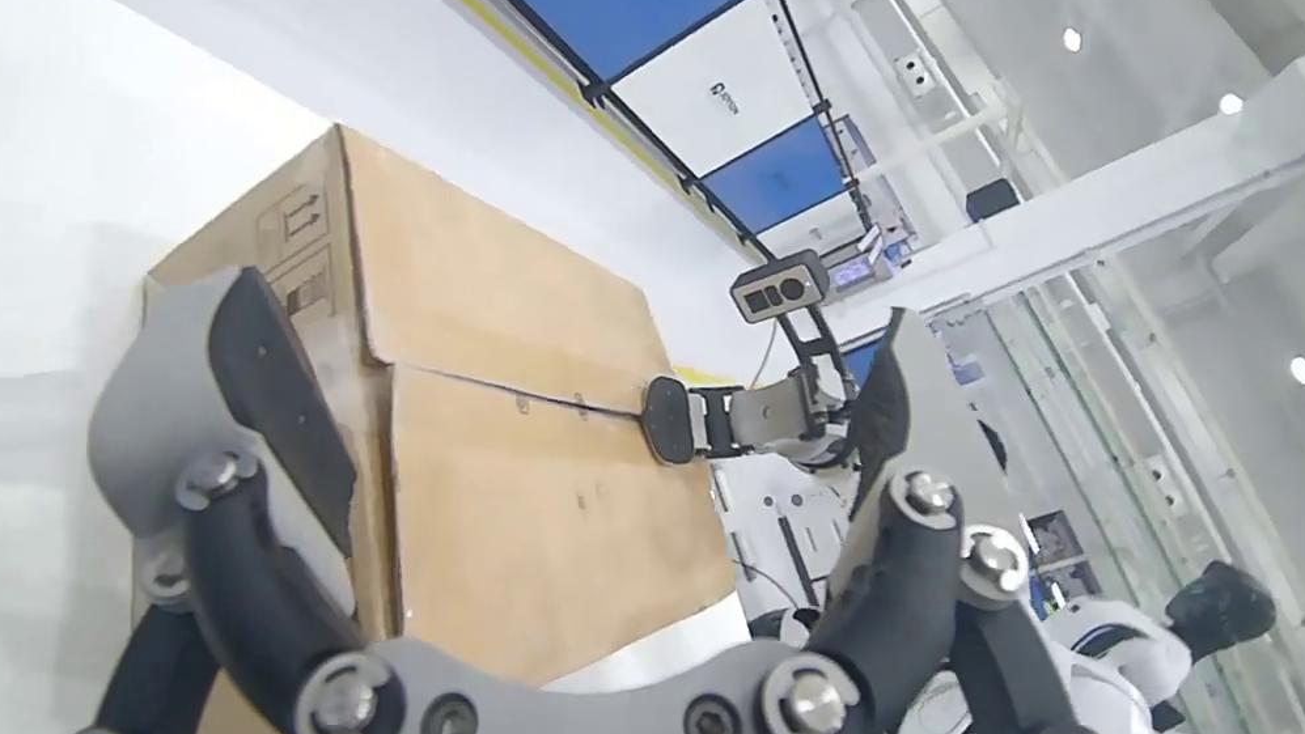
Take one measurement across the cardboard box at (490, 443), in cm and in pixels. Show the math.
Actual size ≈ 27.2 cm
Edges: (306, 149), (619, 648)
Apparent size = √((619 - 306)² + (648 - 149)²) = 589 px
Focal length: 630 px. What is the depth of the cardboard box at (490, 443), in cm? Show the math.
Depth = focal length × actual size / apparent size = 630 × 27.2 / 589 = 29.1 cm
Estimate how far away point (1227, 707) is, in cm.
451.6
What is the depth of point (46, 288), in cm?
30.0
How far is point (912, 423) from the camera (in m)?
0.09
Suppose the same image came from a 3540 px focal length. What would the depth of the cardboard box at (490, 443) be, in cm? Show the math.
Depth = focal length × actual size / apparent size = 3540 × 27.2 / 589 = 163.5 cm
